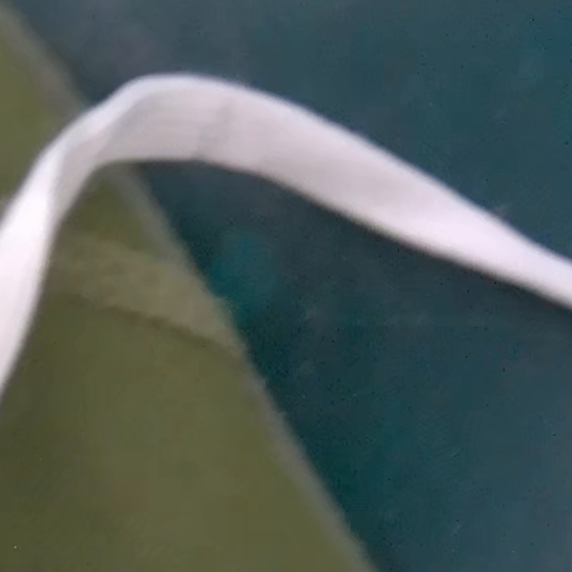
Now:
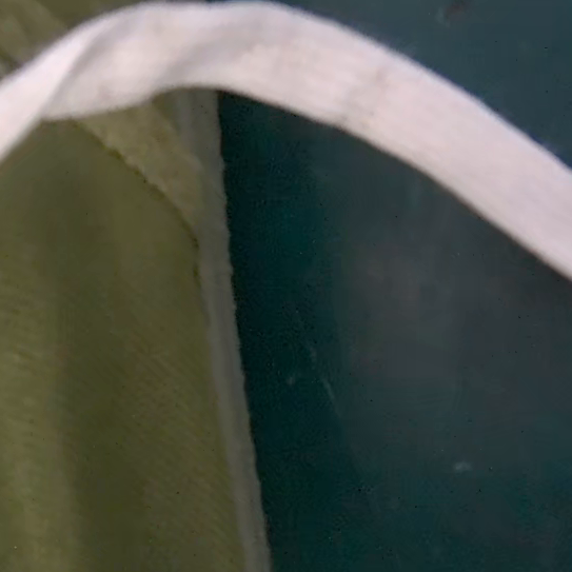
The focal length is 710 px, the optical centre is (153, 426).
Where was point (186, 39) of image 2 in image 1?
moved
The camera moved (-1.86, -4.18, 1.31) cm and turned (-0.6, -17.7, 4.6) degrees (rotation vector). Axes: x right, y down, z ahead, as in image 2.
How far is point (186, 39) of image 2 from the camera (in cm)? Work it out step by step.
In image 1: it moved, so can't triangulate
Depth: about 8.3 cm
